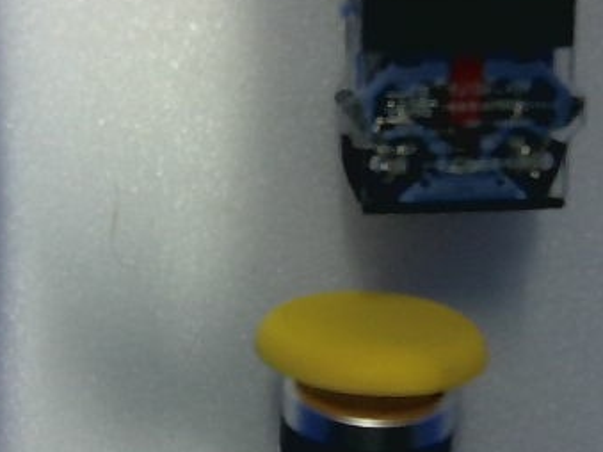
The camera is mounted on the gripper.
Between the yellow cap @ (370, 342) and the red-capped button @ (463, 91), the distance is 1.7 inches.
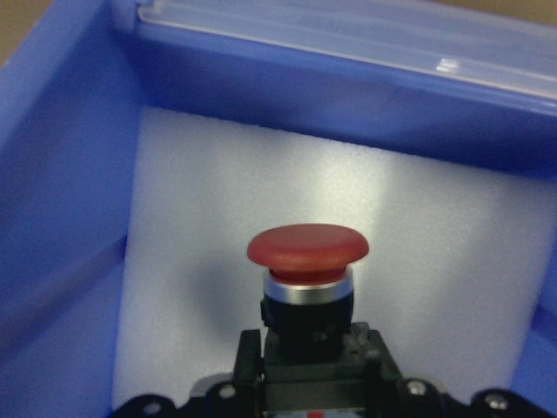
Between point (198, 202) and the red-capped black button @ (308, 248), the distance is 2.5 inches.
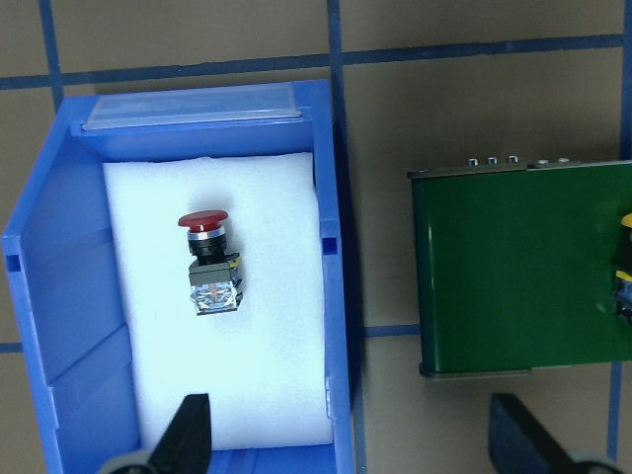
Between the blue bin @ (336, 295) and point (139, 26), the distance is 11.2 inches.
